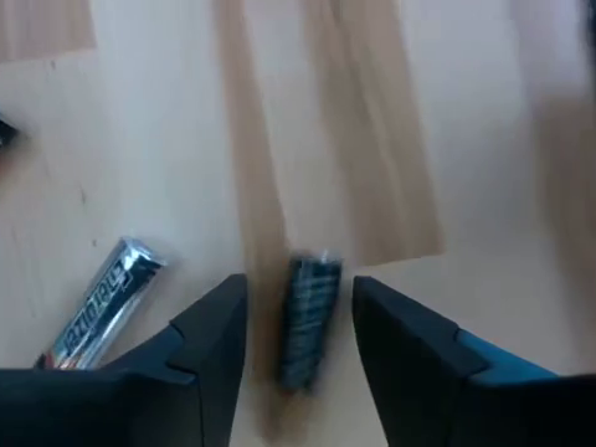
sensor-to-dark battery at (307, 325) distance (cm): 10.8
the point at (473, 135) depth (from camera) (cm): 12.0
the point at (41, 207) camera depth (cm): 10.6
